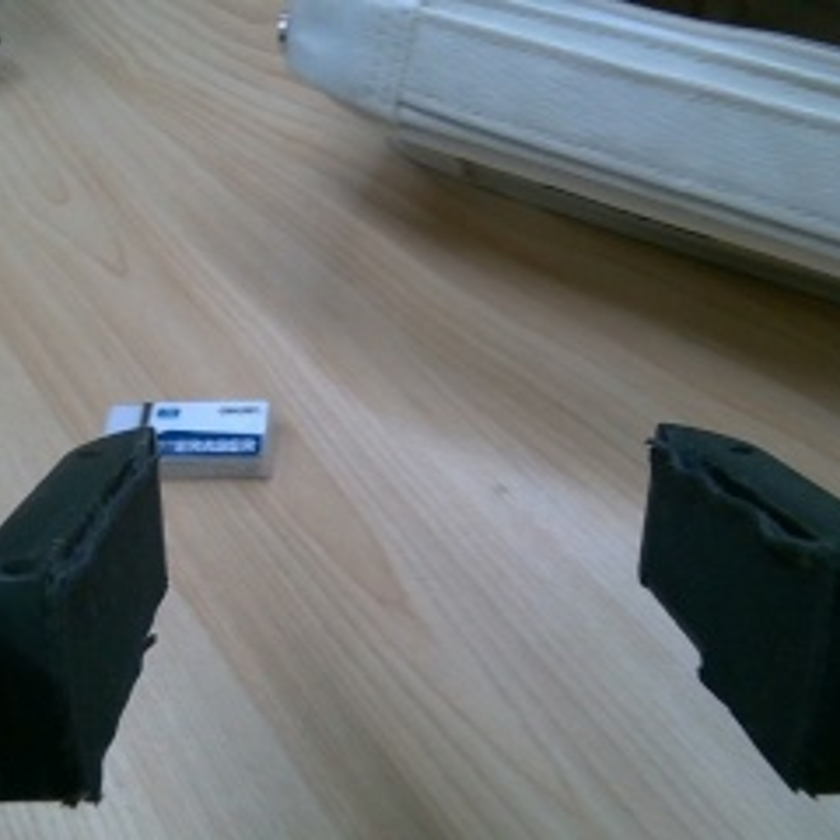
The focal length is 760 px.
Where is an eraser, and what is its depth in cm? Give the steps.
Position in the image: (190, 435)
Edge pixels: (187, 400), (187, 474)
Size in the image = 474 - 400 = 74 px
True size ≈ 1.9 cm
Distance from the camera = focal length × true size / size in the image = 760 × 1.9 / 74 = 19.5 cm
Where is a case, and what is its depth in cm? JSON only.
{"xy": [719, 148], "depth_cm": 14.9}
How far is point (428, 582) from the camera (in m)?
0.175
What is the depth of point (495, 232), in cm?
24.3
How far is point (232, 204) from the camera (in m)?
0.261
